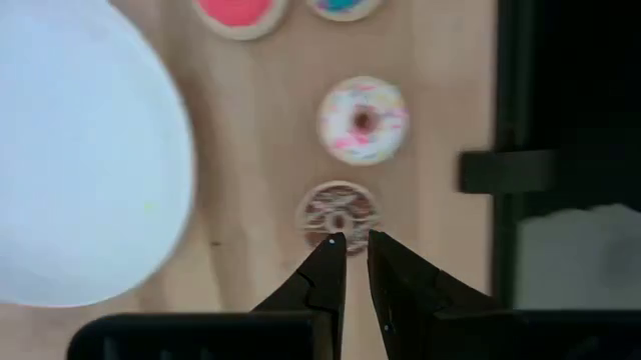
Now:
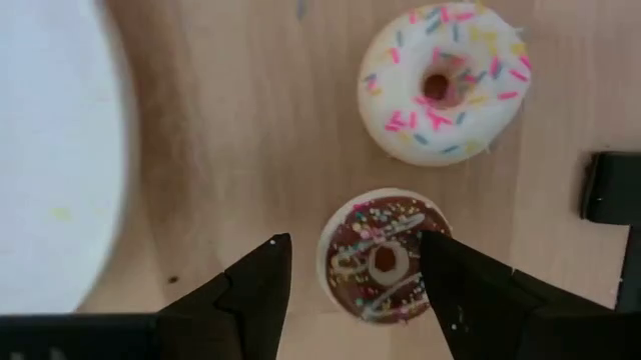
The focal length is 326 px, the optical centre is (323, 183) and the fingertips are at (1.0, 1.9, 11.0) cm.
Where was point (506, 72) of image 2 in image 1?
[394, 115]
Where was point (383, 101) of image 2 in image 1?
[331, 132]
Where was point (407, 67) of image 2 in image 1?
[342, 114]
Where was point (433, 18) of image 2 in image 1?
[353, 88]
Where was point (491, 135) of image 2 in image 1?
[392, 147]
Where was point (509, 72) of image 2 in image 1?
[395, 115]
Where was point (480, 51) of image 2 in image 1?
[380, 104]
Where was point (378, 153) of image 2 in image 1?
[333, 160]
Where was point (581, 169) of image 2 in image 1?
[454, 163]
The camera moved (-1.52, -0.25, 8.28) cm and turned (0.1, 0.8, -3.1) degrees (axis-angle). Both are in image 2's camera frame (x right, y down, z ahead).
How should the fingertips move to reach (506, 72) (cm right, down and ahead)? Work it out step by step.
In image 1: (394, 115)
Lens distortion: small
Corrected for the turn = (394, 115) rotated by (-0.1, -0.8, 3.1) degrees = (393, 120)
Disparity in x = 393 - 506 = -113 px
Pixels from centre = 393 - 323 = 70 px
Depth = (focal length × move right - pixels from centre × move ahead) / disparity = (326 × (-1.52) - 70 × 8.28) / (-113) = (-495.52 - 579.6) / (-113) = -1075.12 / (-113) = 9.5 cm
Right of the camera = (x - centre x) × depth / focal length = (506 - 323) × 9.5 / 326 = 5.3 cm
Down from the camera = (y - centre y) × depth / focal length = (72 - 183) × 9.5 / 326 = -3.2 cm
From the fingertips = (right, down, depth) - fingertips = (5.3, -3.2, 9.5) - (1.0, 1.9, 11.0) = (4.3, -5.1, -1.5) cm
Between the fingers? no
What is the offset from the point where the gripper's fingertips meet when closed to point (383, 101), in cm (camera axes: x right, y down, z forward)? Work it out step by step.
In image 1: (331, 132)
Lens distortion: small
Corrected for the turn = (331, 132) rotated by (-0.1, -0.8, 3.1) degrees = (329, 133)
Disparity in x = 329 - 383 = -54 px
Pixels from centre = 329 - 323 = 6 px
Depth = (focal length × move right - pixels from centre × move ahead) / disparity = (326 × (-1.52) - 6 × 8.28) / (-54) = (-495.52 - 49.68) / (-54) = -545.2 / (-54) = 10.1 cm
Right of the camera = (x - centre x) × depth / focal length = (383 - 323) × 10.1 / 326 = 1.9 cm
Down from the camera = (y - centre y) × depth / focal length = (101 - 183) × 10.1 / 326 = -2.5 cm
From the fingertips = (right, down, depth) - fingertips = (1.9, -2.5, 10.1) - (1.0, 1.9, 11.0) = (0.9, -4.4, -0.9) cm
Between the fingers? no
